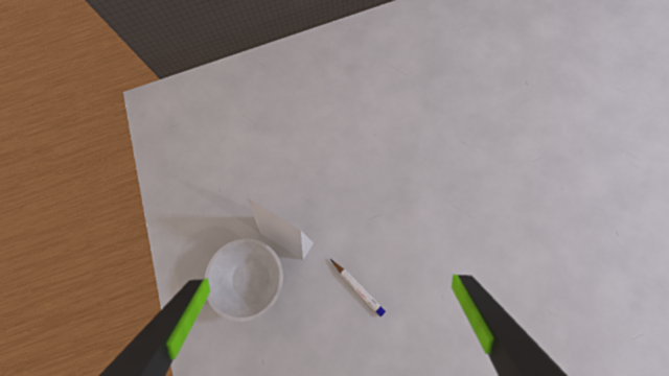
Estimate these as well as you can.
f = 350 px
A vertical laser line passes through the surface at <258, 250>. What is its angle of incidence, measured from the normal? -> 55°
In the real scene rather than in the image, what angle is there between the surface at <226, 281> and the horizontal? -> 54°
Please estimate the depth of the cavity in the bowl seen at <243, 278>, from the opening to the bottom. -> 3.2 cm
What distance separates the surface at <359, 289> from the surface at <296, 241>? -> 11.1 cm
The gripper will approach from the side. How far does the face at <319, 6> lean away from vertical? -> 0°
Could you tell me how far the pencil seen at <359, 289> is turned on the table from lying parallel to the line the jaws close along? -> 47°
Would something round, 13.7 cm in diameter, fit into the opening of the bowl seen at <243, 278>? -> no
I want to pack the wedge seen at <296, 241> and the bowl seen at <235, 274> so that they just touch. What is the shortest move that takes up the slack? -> 1.7 cm
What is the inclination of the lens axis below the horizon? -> 73°
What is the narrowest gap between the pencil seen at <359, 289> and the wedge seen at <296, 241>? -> 3.3 cm
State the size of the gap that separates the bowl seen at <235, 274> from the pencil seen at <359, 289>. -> 7.1 cm
